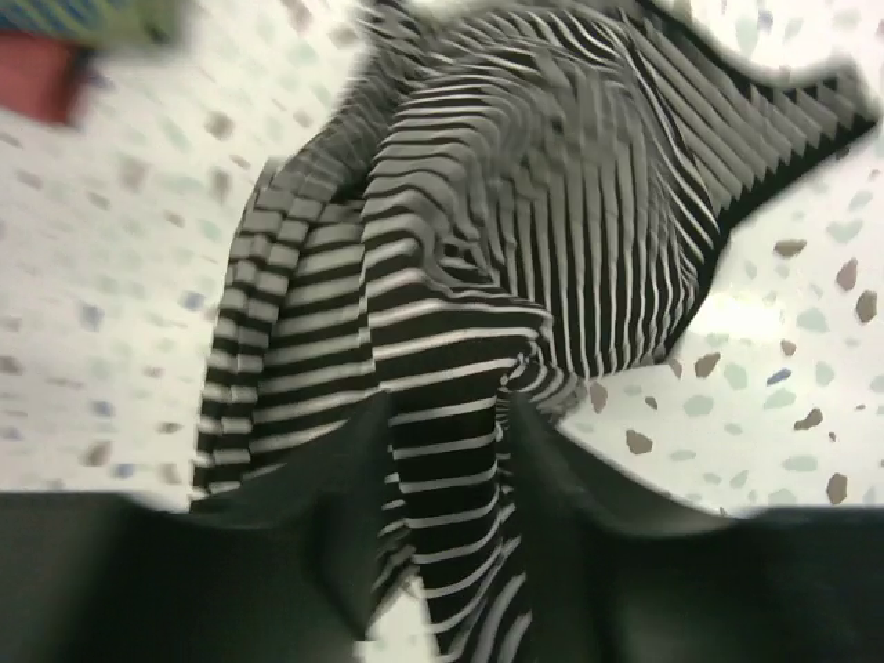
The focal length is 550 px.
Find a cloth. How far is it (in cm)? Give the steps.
Position in the image: (42, 69)
Opposite edges: (31, 118), (47, 38)
Apparent span = sqrt((47 - 31)^2 + (118 - 38)^2) = 82 px
True span ≈ 5.9 cm
Depth = focal length * true span / apparent span = 550 * 5.9 / 82 = 39.6 cm
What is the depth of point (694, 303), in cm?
35.2
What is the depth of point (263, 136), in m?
0.405
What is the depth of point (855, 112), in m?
0.348
